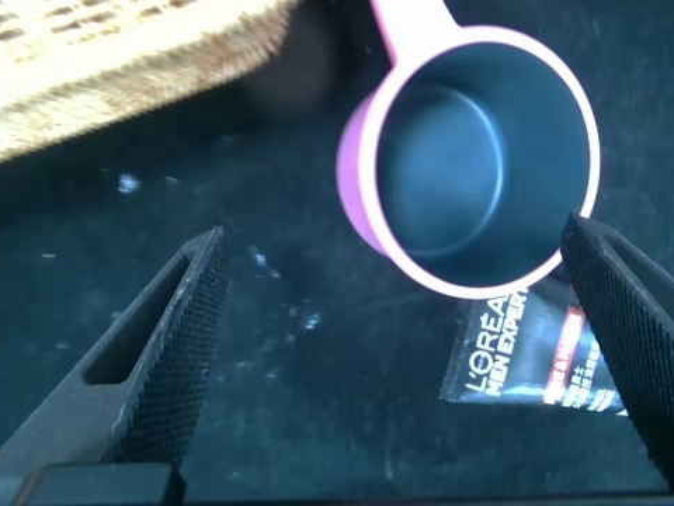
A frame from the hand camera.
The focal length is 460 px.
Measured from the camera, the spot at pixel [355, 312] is 20.1 centimeters away.
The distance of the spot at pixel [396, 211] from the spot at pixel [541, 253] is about 6.3 centimeters.
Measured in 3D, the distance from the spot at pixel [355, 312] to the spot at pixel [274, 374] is 4.4 centimeters.
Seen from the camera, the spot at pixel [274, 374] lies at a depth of 19.7 centimeters.
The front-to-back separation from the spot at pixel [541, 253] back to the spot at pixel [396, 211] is 3.5 centimeters.
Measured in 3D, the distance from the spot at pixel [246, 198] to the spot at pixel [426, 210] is 7.8 centimeters.
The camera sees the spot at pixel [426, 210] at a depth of 20.1 centimeters.
